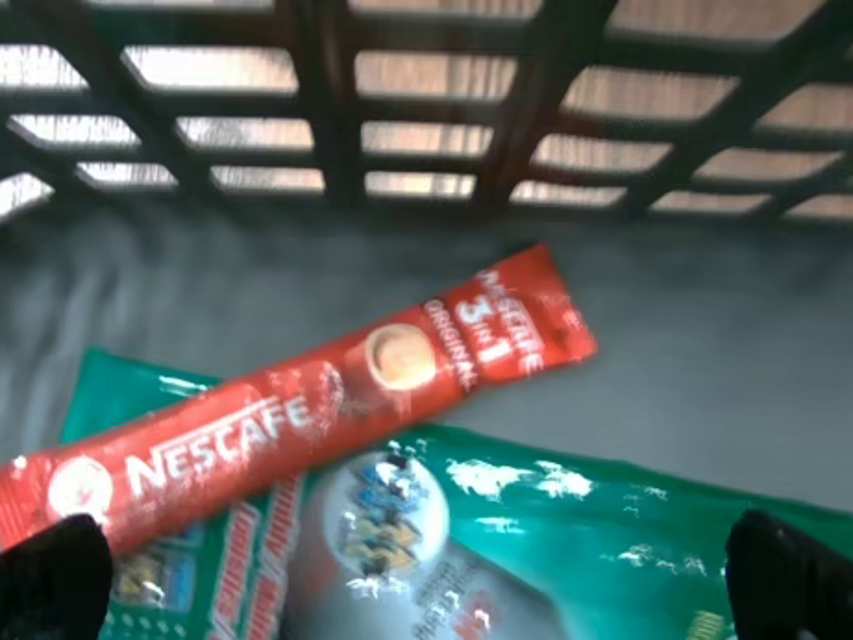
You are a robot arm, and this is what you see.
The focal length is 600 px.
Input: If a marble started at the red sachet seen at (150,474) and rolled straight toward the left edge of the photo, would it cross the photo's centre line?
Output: No
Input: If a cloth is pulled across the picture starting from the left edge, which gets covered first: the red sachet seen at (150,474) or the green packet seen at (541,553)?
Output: The red sachet
